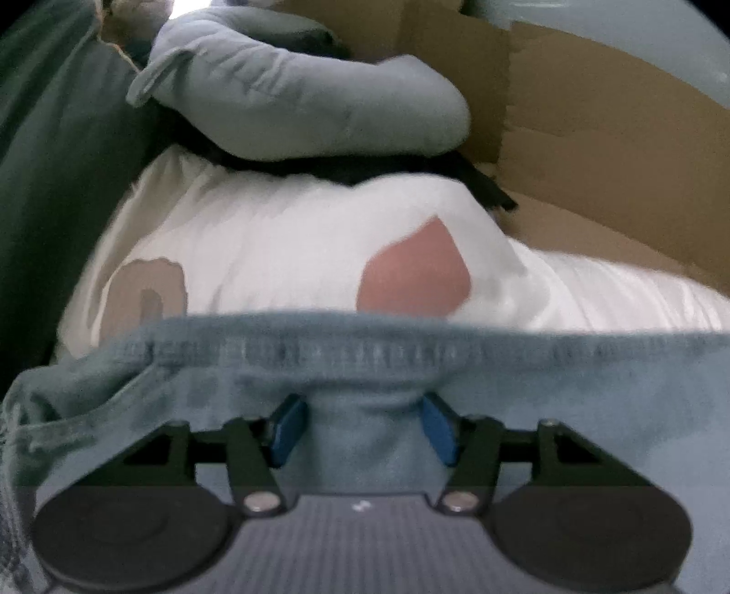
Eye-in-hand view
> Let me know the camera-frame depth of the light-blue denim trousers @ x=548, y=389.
14.1 centimeters.
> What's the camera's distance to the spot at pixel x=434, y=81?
21.3 centimeters.
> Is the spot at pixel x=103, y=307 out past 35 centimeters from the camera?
Nope.
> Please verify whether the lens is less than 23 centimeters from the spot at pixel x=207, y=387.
Yep.
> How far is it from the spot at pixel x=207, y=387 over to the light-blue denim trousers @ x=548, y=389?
16.2 centimeters.
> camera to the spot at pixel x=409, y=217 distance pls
18.1 centimeters.
